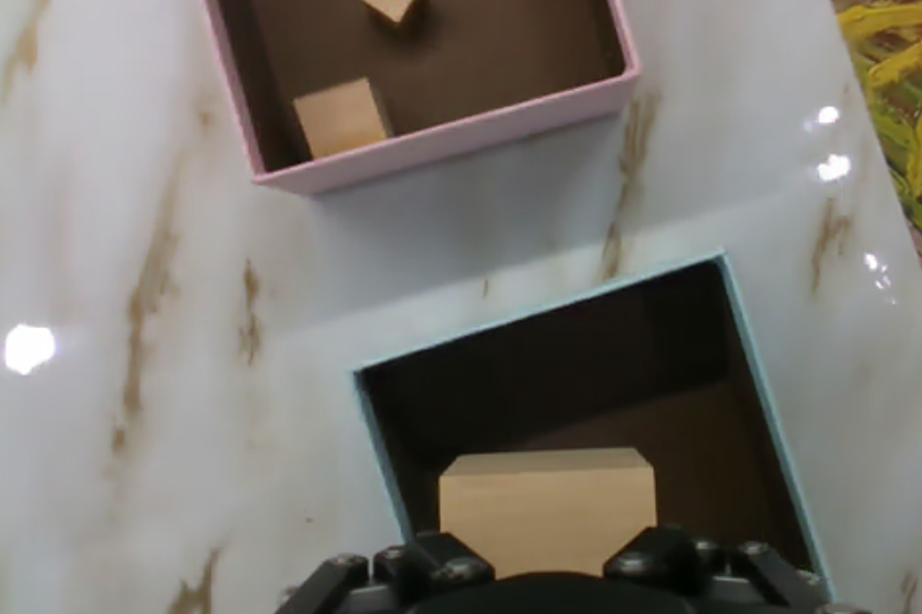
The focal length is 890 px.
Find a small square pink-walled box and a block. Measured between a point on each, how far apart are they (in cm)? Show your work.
Small square pink-walled box: at (512, 123), depth ~ 34.2 cm
Block: at (342, 113), depth ~ 35.4 cm
Gap in the image plane ~ 6.8 cm
Depth gap = 35.4 - 34.2 = 1.2 cm
Straight-line distance = sqrt(gap in the image plane**2 + depth gap**2) = sqrt(6.8**2 + 1.2**2) = 6.9 cm
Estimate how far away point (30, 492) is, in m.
0.388
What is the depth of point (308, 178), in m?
0.341
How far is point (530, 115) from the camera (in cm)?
33.8
